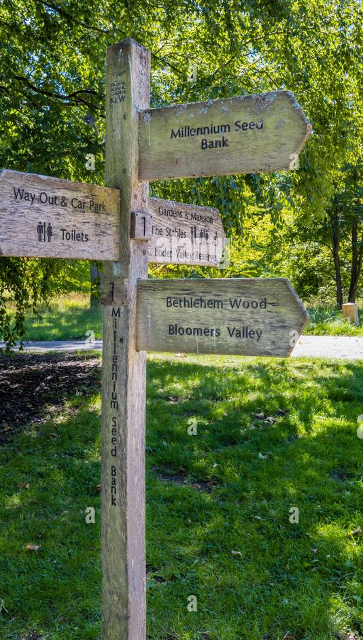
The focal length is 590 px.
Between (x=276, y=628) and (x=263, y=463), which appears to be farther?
(x=263, y=463)

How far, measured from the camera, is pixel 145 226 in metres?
2.36

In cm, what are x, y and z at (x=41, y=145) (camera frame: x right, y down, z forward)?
(-149, -186, 623)

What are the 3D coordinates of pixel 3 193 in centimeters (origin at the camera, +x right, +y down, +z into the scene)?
(-58, -41, 190)

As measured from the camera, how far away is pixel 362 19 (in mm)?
7788

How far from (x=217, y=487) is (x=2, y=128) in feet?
13.6

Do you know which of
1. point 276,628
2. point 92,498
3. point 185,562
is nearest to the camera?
point 276,628

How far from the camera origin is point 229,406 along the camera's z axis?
271 inches

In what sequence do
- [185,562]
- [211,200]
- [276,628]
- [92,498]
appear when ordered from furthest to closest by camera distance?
[211,200] → [92,498] → [185,562] → [276,628]

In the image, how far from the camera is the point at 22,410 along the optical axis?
7.22m

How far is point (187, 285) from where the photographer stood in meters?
2.22

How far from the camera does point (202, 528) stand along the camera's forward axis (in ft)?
14.5

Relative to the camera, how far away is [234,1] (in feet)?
20.7

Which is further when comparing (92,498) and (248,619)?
(92,498)

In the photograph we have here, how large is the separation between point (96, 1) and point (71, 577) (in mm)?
6555

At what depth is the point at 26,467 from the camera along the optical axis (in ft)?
17.8

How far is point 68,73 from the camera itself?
8.58m

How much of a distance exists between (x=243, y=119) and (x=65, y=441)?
4501 mm

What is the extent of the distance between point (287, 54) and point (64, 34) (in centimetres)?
283

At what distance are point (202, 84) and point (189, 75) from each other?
72cm

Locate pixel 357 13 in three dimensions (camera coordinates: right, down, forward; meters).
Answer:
(2.40, -4.17, 7.78)

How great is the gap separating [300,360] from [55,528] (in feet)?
19.4

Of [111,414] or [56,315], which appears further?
[56,315]
